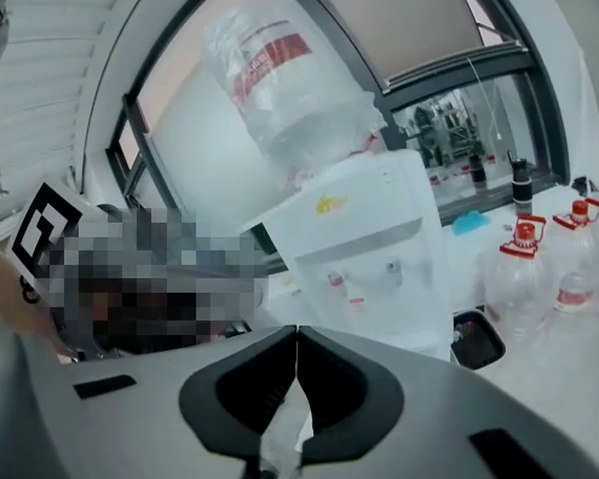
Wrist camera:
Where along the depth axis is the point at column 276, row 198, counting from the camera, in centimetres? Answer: 117.0 centimetres
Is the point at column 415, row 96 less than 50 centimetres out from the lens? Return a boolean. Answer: False
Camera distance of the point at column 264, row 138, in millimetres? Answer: 341 millimetres
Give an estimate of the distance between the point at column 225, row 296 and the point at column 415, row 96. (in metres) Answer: 0.997 metres
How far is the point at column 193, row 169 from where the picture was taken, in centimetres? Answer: 131.5 centimetres
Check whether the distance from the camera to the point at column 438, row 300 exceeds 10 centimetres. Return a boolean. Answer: True
